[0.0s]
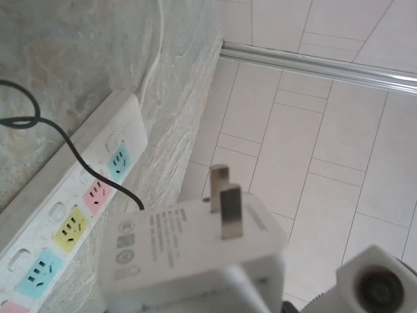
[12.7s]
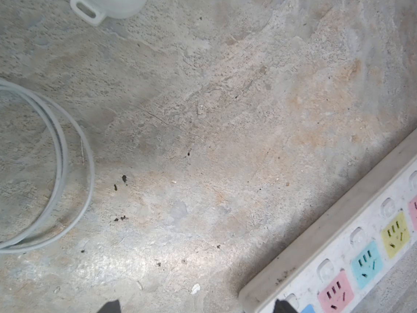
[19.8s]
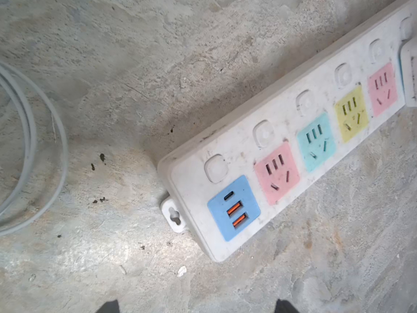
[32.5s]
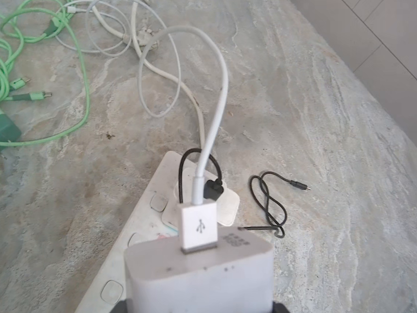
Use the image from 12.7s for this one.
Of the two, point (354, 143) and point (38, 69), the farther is point (354, 143).
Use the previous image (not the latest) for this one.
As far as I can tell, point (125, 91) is 6.2 inches from the camera.
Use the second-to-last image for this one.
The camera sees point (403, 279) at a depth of 13.1 inches.
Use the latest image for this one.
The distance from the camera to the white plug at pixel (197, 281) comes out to 2.7 inches.
